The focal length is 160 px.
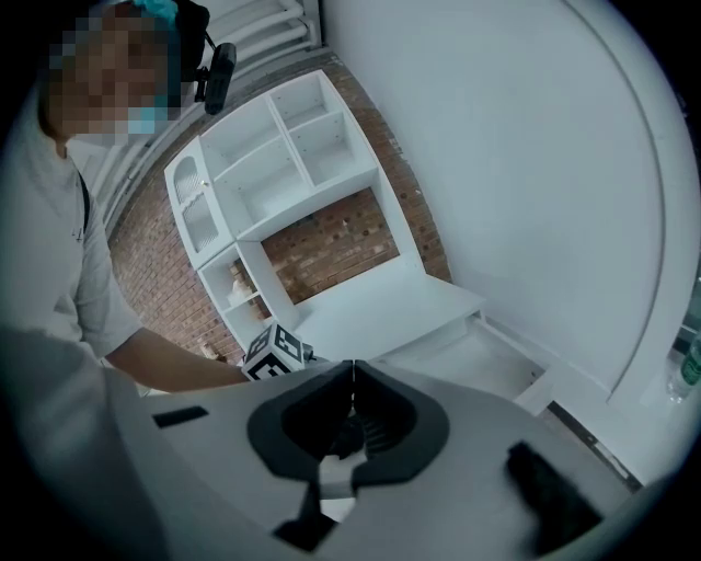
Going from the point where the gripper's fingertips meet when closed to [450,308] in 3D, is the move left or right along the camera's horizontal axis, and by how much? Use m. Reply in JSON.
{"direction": "right", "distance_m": 0.273}

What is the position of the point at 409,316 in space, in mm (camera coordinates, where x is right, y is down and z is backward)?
(169, 116, -483)

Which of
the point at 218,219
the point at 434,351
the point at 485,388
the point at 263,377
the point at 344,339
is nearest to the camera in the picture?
the point at 263,377

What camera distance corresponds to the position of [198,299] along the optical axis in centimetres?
99.4

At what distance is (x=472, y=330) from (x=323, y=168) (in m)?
1.01

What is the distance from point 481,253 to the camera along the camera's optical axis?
2.263ft

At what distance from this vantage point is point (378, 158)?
0.90 metres

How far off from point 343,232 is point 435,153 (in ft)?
2.16

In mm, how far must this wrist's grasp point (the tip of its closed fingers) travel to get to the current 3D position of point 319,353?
471

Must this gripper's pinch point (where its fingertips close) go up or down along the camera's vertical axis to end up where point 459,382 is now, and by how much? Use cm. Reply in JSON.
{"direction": "down", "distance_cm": 19.9}

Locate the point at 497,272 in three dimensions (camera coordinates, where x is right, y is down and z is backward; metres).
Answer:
(0.666, -0.026, -0.624)

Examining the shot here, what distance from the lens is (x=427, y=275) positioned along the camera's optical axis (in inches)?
27.07

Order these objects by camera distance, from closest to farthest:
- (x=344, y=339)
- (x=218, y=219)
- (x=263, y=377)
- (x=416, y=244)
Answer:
(x=263, y=377) → (x=344, y=339) → (x=218, y=219) → (x=416, y=244)

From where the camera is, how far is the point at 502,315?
683 mm

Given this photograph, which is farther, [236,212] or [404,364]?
[236,212]

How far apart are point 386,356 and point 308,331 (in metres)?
0.45

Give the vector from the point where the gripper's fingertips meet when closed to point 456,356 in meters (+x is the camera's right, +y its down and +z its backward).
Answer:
(0.293, 0.166, -0.287)

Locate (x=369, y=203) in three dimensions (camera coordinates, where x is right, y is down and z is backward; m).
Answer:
(0.099, -0.451, -0.948)

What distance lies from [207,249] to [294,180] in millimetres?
583

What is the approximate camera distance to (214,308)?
101.4 cm

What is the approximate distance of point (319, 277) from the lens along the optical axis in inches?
40.45

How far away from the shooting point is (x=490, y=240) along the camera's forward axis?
600 mm

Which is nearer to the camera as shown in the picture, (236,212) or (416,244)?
(236,212)

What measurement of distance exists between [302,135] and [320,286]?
33.11 inches

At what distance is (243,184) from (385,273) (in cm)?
94.9

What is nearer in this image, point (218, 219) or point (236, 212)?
point (218, 219)

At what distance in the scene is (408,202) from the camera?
963mm
